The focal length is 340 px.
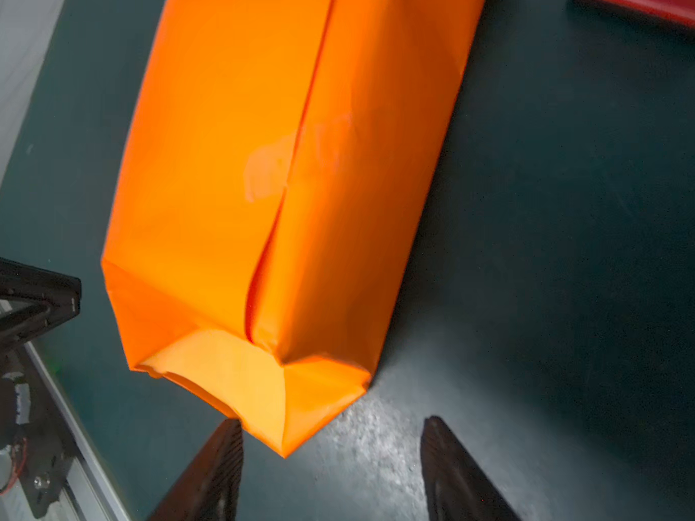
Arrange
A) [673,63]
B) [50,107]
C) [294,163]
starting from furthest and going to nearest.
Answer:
[50,107] → [673,63] → [294,163]

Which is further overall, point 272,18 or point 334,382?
point 334,382

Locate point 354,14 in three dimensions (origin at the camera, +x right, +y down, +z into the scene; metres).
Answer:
(0.002, -0.077, 0.110)

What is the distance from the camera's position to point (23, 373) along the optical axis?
12.72 inches

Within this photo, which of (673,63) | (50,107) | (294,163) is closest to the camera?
(294,163)

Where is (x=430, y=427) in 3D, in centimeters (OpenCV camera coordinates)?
(2.1, 4.0, 9.1)

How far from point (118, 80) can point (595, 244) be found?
0.436 m

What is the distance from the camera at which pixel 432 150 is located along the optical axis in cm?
16.0

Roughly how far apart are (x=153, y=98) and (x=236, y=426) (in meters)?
0.151

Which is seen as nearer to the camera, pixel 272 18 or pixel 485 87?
pixel 272 18

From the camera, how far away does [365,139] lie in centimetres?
11.7

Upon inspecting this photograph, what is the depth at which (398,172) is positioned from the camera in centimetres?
14.0

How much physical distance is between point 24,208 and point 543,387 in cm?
57.7

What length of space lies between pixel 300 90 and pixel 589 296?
138mm

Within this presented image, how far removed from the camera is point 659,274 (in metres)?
0.139

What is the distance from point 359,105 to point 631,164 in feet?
0.383

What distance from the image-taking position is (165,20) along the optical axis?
0.160 m

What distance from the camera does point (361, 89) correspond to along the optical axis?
0.112 m

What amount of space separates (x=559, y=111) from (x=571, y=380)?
0.110m

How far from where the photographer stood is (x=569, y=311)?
0.490ft

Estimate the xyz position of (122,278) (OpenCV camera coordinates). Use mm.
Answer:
(-117, 8, 169)

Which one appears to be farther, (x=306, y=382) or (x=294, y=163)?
(x=306, y=382)

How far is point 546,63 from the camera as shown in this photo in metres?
0.163
